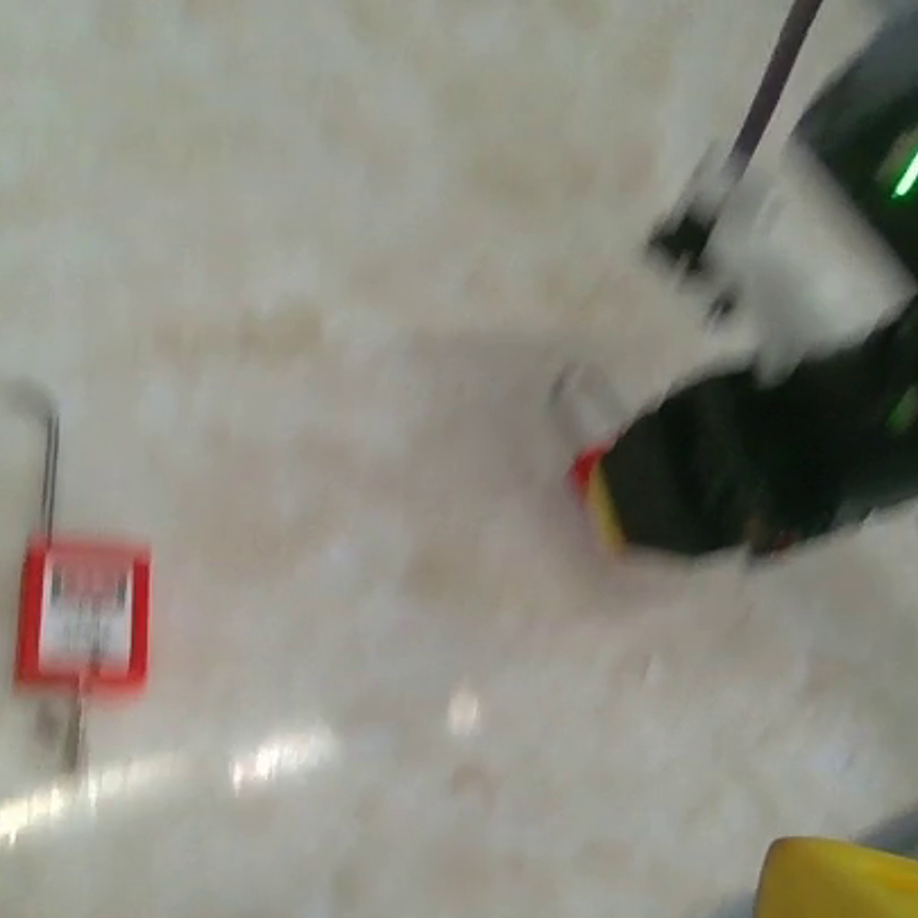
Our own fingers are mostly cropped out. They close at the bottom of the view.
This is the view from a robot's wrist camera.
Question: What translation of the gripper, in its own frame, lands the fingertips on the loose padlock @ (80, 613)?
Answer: left: 9.0 centimetres; down: 6.6 centimetres; forward: 16.9 centimetres

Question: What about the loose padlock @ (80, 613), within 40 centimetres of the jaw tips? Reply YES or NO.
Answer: YES

